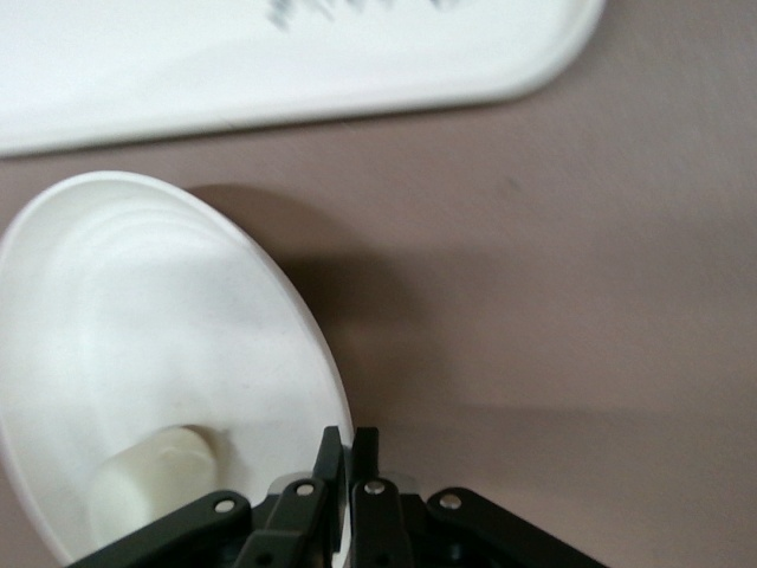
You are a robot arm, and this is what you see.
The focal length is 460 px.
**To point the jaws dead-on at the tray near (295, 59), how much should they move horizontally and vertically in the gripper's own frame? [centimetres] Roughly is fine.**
To line the gripper up with the tray near (295, 59) in its own frame, it should move 2 centimetres to the left and 14 centimetres up.

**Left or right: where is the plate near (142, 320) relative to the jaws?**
left

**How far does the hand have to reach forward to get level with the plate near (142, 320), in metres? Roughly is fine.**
That'd be 0.04 metres.

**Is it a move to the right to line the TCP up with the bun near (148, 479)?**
no

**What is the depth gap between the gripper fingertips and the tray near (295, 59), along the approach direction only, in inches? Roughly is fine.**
That'd be 1 inch.

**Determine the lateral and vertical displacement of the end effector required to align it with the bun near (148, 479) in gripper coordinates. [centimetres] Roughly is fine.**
Aligning the claw with the bun near (148, 479) in the end effector's frame takes 8 centimetres to the left and 2 centimetres down.

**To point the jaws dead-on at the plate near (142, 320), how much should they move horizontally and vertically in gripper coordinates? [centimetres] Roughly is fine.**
The in-plane displacement from the gripper axis to the plate near (142, 320) amounts to 9 centimetres to the left and 4 centimetres up.

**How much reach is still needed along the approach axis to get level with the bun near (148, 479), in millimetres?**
Something like 18 millimetres.

